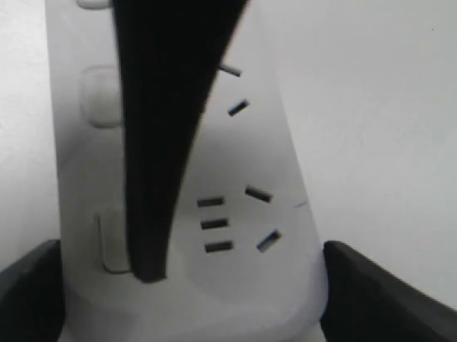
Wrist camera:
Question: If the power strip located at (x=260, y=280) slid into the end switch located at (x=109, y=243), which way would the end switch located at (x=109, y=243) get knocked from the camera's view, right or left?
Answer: Left.

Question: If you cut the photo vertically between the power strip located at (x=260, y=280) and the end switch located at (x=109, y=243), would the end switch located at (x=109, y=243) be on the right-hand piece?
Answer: No.

